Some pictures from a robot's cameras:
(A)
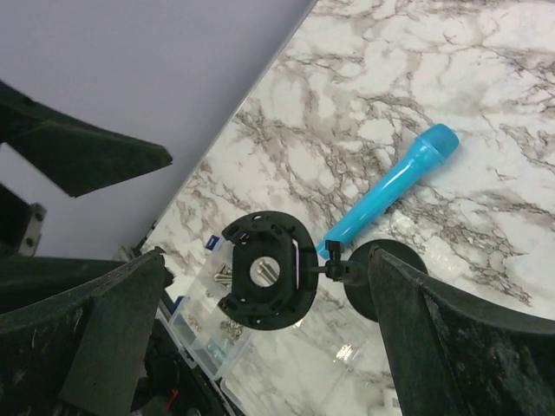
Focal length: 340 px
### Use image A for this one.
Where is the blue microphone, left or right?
Right.

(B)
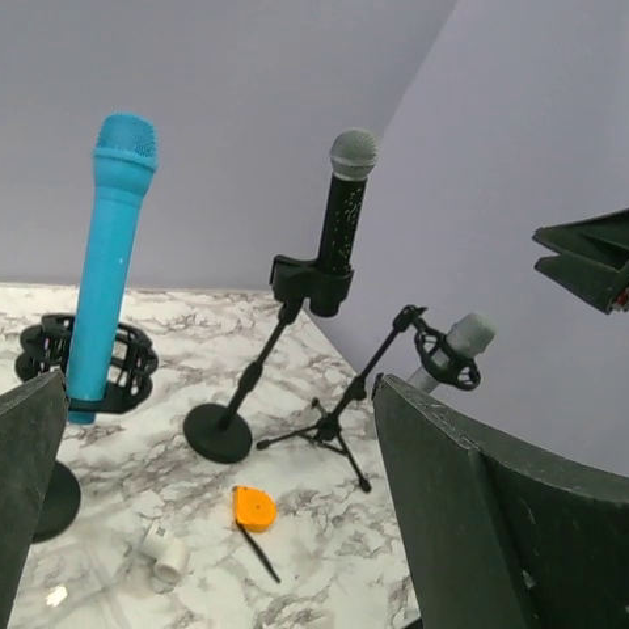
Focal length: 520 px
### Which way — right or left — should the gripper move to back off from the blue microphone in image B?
Right.

